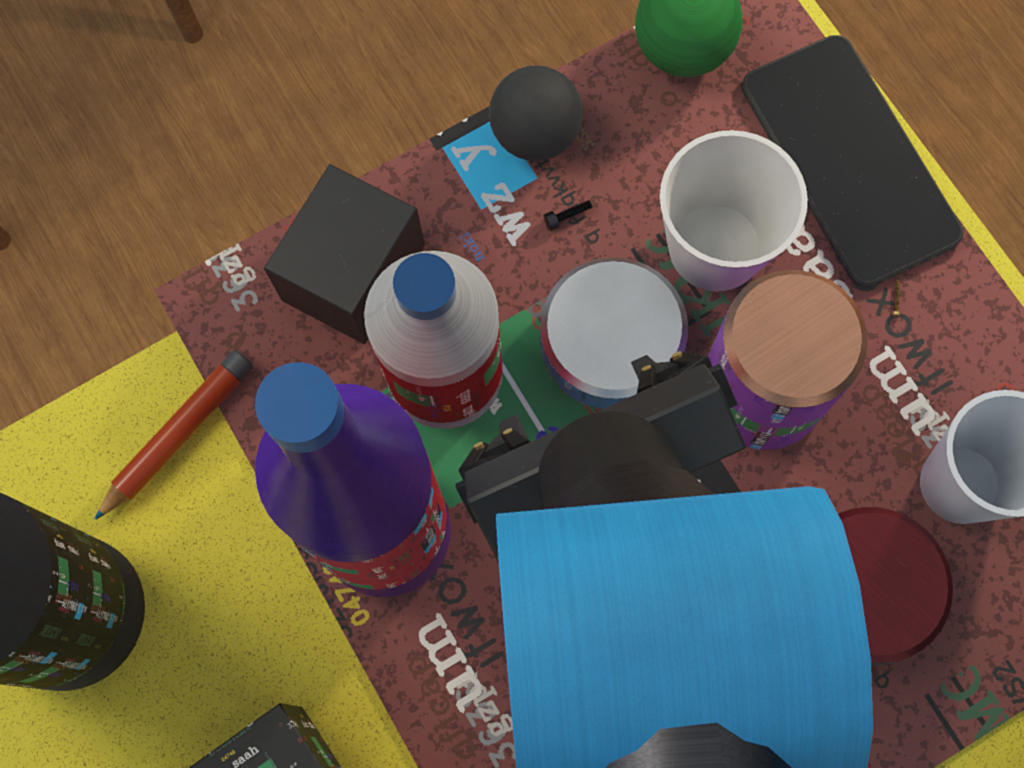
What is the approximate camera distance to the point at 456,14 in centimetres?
184.2

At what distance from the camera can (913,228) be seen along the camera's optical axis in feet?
2.669

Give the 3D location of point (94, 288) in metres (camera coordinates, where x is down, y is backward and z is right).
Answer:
(-0.124, -1.747, -0.540)

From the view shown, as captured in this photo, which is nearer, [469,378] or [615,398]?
[469,378]

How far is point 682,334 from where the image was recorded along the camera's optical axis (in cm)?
77.1

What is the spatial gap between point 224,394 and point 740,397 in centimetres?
30.0

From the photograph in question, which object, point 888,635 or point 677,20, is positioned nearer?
point 888,635

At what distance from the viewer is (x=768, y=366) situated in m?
0.687

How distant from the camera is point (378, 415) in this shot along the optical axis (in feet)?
1.888

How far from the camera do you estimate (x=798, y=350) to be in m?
0.689

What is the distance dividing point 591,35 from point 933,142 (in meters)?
0.477

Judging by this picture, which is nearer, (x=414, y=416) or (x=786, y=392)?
(x=786, y=392)

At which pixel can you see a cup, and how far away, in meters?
(730, 207), 0.823 meters

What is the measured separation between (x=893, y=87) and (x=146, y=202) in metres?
1.004

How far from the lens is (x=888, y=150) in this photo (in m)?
0.827

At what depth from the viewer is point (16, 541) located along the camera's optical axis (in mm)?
584

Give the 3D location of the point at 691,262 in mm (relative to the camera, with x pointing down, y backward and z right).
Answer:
(-68, -761, 101)

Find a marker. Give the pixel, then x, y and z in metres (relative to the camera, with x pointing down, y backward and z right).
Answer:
(176, 431), at (0.027, -0.780, -0.194)

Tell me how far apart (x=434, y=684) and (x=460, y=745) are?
0.036m
